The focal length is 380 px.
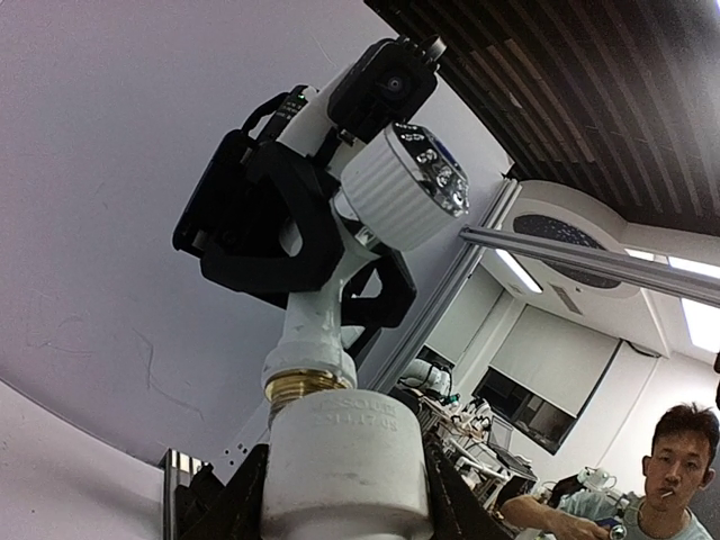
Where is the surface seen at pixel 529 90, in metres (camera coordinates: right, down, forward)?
(1.055, -1.016, 1.934)

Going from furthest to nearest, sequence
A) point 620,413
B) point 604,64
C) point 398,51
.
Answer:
point 620,413
point 604,64
point 398,51

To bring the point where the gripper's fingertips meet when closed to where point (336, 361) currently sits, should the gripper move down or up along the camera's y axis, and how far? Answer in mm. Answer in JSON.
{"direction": "up", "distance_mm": 24}

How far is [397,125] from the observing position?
116 millimetres

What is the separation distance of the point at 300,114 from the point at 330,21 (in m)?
0.55

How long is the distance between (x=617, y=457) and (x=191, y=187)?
4.95m

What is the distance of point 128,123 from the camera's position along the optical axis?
1.711 ft

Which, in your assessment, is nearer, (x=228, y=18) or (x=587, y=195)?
(x=228, y=18)

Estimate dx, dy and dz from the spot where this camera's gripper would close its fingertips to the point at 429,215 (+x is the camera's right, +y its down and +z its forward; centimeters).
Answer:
(2.4, -6.7, 2.2)

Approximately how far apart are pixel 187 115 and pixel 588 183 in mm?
2661

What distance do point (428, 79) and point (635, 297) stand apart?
13.134ft

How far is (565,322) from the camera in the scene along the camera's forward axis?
476.4 centimetres

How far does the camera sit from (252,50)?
1.864 ft

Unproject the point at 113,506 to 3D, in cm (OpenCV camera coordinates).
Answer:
(-37.2, 38.2, 43.8)

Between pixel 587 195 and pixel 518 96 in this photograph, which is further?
pixel 587 195

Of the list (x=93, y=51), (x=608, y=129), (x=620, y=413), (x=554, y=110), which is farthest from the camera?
(x=620, y=413)

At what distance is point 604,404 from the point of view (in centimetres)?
380.4

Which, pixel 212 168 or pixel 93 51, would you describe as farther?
pixel 93 51

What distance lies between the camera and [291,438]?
0.07 metres

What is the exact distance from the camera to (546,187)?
8.768 ft

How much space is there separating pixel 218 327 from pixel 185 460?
298 mm

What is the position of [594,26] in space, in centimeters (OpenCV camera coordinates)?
(106.2, -102.9, 120.9)

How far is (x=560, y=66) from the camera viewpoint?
1.58 m

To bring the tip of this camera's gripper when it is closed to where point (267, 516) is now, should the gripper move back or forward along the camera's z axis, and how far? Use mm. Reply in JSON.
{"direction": "back", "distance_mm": 29}

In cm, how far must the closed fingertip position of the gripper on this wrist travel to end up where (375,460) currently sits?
2.9

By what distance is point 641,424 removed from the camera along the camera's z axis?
331.2 cm

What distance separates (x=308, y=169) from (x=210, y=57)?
0.54 meters
